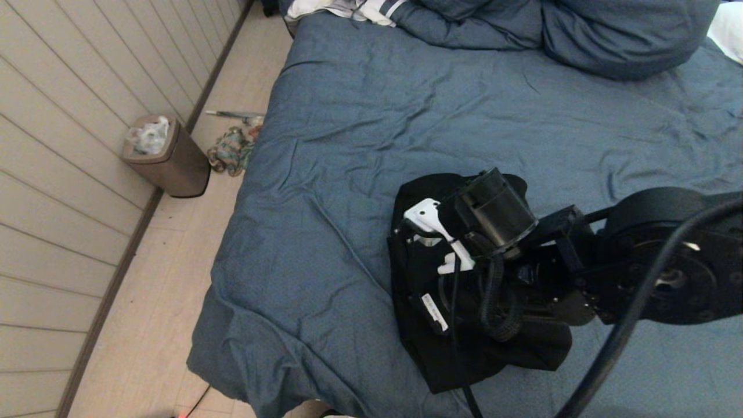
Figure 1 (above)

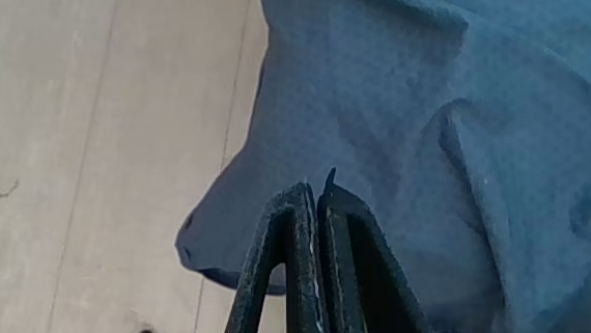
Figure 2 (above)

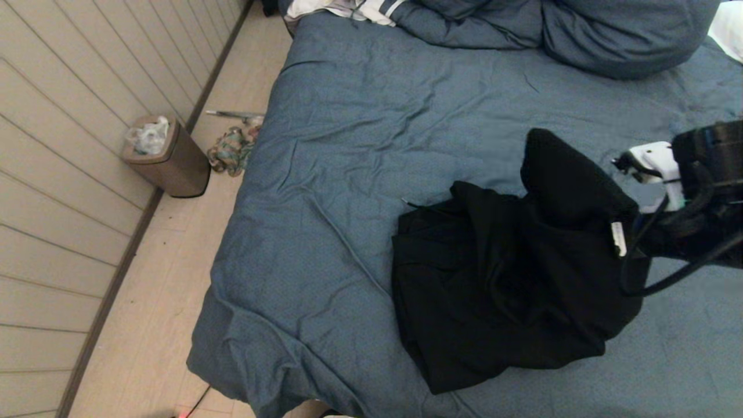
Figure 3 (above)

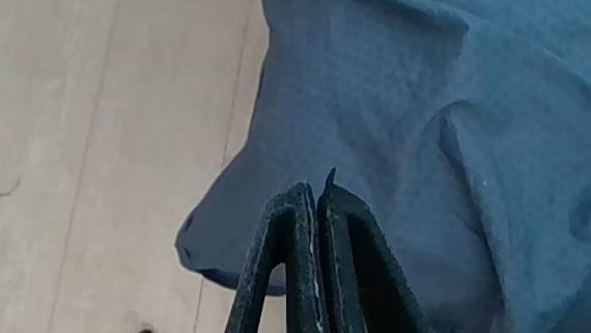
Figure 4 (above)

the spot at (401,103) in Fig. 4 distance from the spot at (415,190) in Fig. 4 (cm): 4.9
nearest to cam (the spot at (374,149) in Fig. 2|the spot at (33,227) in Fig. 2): spot at (374,149) in Fig. 2
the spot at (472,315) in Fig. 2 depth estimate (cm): 40.0
